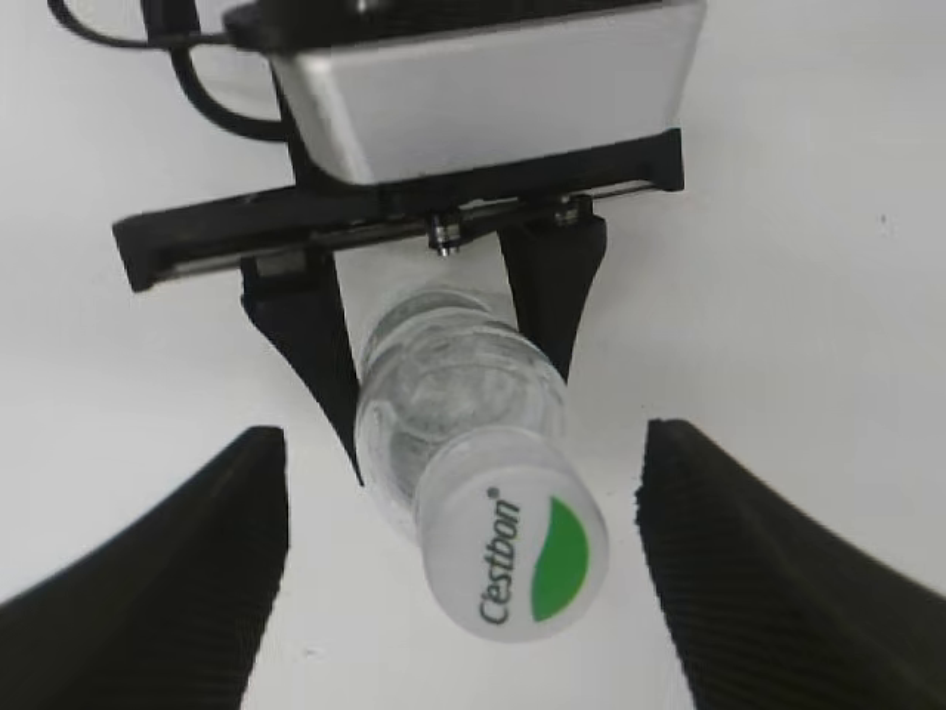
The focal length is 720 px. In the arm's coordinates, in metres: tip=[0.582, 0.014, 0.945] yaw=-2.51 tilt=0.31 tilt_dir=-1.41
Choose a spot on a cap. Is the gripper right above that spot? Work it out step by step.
Cap: pixel (521, 552)
Where the gripper would land: (469, 479)
Gap right in the picture ~ 0.008 m
Gap up in the picture ~ -0.012 m
Picture right, in the arm's axes = (cos(yaw), sin(yaw)) = (cos(-2.51), sin(-2.51)) = (-0.807, -0.590)
Picture up, in the arm's axes = (-sin(yaw), cos(yaw)) = (0.590, -0.807)
Move = gap right * picture right + gap up * picture up = 0.008 * (-0.807, -0.590) + (-0.012) * (0.590, -0.807) = (-0.014, 0.005) m
Target = tip + move = (0.582, 0.014) + (-0.014, 0.005) = (0.568, 0.019) m
Length of the move = sqrt((-0.014)**2 + 0.005**2) = 0.015 m
Lined up (within 0.02 m)? 0.015 < 0.02, so yes
